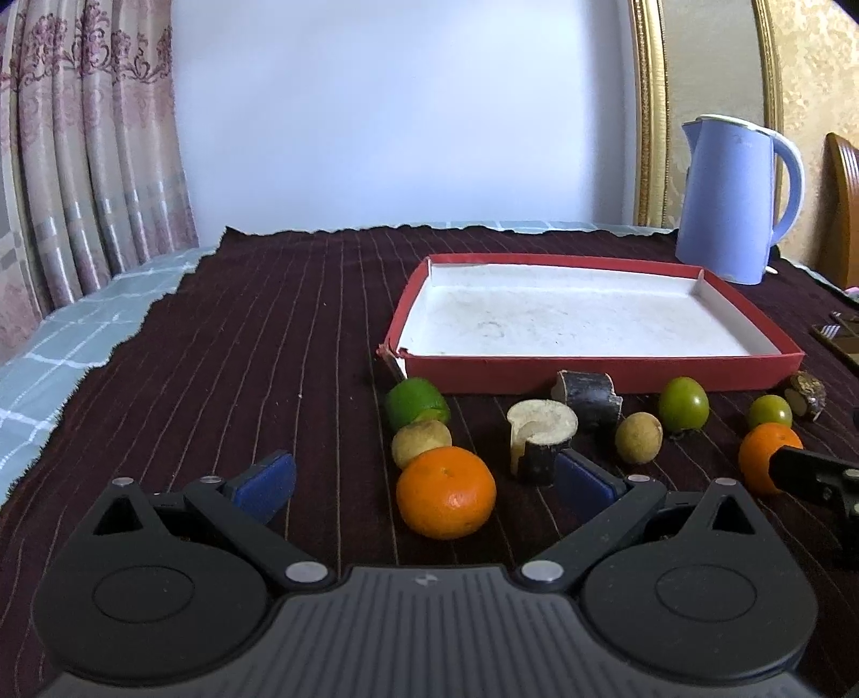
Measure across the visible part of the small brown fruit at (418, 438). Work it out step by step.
True size ≈ 3.1 cm
Opposite edges: (391, 451), (446, 425)
Size in the image = √((446 − 391)² + (451 − 425)²) = 61 px
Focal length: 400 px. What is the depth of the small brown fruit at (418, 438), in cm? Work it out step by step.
Distance = focal length × true size / size in the image = 400 × 3.1 / 61 = 20.3 cm
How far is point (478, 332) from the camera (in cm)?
32.8
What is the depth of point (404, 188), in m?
0.928
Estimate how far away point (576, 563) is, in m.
0.062
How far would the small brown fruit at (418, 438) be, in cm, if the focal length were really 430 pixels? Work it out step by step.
Distance = focal length × true size / size in the image = 430 × 3.1 / 61 = 21.9 cm
